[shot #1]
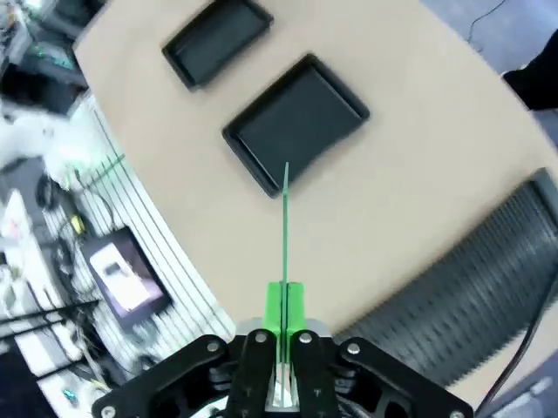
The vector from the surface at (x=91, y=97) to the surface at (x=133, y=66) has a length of 14.3 inches.
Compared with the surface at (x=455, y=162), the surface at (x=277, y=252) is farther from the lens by 3.5 inches.
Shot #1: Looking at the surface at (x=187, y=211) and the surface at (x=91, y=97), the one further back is the surface at (x=91, y=97).
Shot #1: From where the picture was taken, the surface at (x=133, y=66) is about 22.4 inches away.
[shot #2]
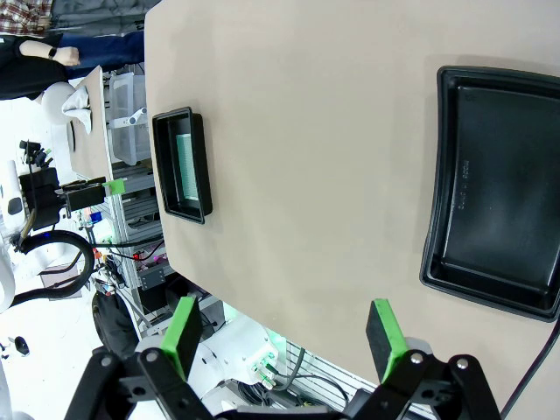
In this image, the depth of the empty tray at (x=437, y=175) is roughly 8.9 inches.
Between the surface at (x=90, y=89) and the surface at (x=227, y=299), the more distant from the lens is the surface at (x=90, y=89).
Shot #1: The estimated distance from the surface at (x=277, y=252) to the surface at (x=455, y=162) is 11.9 inches.
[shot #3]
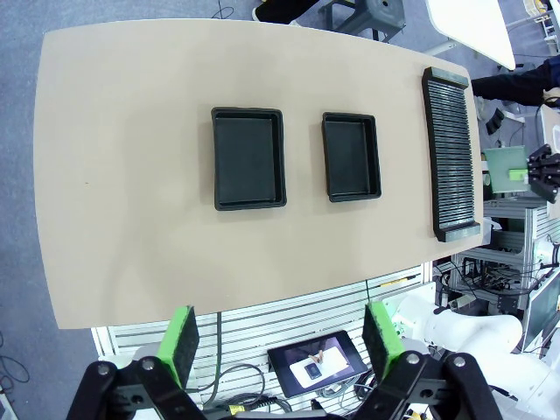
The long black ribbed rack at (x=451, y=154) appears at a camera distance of 31.1 inches.
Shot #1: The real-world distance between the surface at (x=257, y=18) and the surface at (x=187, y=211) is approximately 14.5 inches.
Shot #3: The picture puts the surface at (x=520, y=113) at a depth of 98.2 inches.
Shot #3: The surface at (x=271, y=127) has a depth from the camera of 24.2 inches.
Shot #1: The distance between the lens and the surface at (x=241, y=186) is 19.6 inches.
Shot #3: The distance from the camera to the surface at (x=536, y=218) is 51.9 inches.
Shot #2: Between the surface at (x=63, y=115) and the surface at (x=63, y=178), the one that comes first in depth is the surface at (x=63, y=115).
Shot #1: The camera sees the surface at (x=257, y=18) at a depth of 18.8 inches.
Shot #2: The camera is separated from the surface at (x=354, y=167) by 12.5 inches.
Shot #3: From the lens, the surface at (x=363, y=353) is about 35.9 inches away.
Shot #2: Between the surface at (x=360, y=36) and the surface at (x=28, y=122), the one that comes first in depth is the surface at (x=360, y=36).
